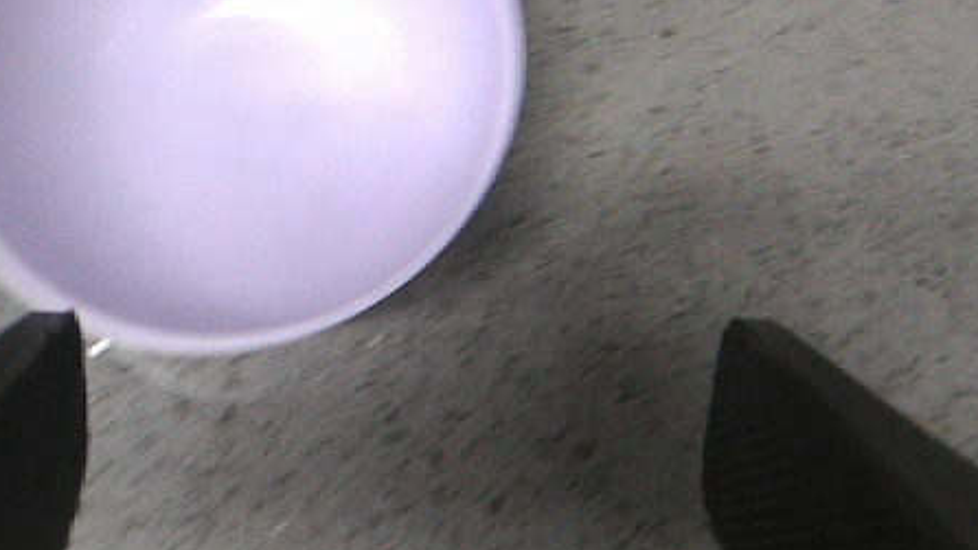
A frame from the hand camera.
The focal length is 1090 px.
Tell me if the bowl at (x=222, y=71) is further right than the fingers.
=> No.
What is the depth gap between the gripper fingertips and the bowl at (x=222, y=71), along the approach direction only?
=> 17.9 cm.
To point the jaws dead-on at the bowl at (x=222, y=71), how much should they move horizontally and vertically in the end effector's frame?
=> Left by 4.8 cm / down by 2.2 cm.
